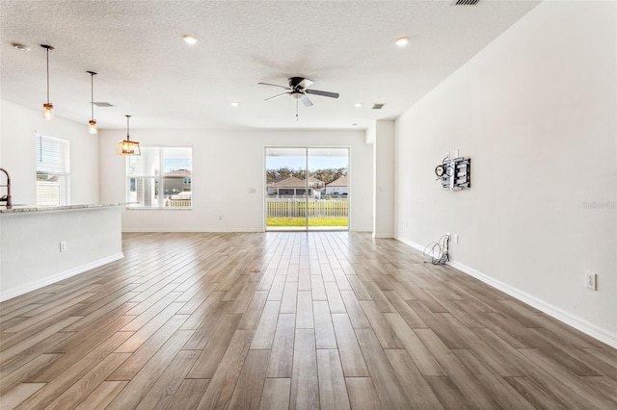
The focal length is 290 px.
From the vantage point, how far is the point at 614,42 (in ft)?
6.61

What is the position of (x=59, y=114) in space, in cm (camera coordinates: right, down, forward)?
(-553, -202, 637)

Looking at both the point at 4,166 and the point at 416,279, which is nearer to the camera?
the point at 416,279

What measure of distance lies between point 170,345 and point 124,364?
28 centimetres

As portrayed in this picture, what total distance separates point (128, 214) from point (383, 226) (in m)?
6.97

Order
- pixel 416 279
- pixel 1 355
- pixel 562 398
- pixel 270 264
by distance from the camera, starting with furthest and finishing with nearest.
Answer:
pixel 270 264, pixel 416 279, pixel 1 355, pixel 562 398

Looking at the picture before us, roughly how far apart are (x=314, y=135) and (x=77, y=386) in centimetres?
727

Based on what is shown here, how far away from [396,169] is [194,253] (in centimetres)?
480

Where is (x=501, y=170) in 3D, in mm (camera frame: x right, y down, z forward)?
(2138, -379, 3178)

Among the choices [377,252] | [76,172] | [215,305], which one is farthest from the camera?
[76,172]

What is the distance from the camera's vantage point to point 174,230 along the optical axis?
805 centimetres

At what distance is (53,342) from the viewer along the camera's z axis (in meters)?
2.03

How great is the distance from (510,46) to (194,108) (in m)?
5.38

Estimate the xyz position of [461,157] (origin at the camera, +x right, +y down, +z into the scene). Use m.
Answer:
(2.12, -0.66, 3.99)

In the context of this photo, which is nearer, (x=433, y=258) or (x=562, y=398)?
(x=562, y=398)

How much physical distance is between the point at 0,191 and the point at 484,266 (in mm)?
8106

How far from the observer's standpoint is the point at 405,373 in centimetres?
166

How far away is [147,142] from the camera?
804cm

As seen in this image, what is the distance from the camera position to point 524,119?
2.84m

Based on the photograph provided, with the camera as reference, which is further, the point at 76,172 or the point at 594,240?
the point at 76,172

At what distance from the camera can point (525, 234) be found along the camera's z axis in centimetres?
281

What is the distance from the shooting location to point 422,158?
5.31 meters

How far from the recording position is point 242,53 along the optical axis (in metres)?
3.58
